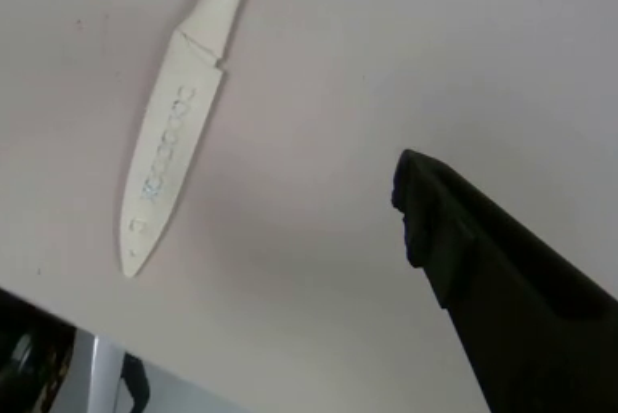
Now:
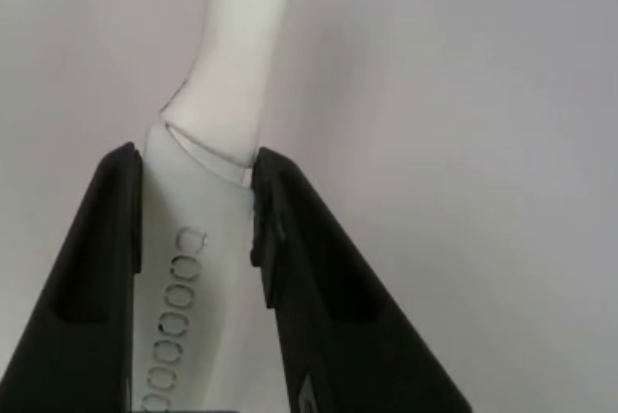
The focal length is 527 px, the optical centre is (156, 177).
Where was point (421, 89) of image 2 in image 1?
out of view
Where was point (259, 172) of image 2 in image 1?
on the gripper
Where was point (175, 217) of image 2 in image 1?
moved
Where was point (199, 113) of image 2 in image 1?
moved
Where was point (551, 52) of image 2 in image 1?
out of view
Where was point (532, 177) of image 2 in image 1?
out of view
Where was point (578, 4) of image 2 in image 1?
out of view
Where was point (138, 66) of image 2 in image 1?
out of view
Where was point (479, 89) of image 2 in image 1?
out of view
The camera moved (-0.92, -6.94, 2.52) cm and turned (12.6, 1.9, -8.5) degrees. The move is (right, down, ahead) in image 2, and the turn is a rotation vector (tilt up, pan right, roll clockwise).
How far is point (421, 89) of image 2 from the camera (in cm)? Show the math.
Same point in image 1: out of view, so can't triangulate
Estimated depth ≈ 21.8 cm
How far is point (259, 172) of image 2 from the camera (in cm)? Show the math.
Same point in image 1: it moves with the camera, so can't triangulate
Estimated depth ≈ 11.1 cm
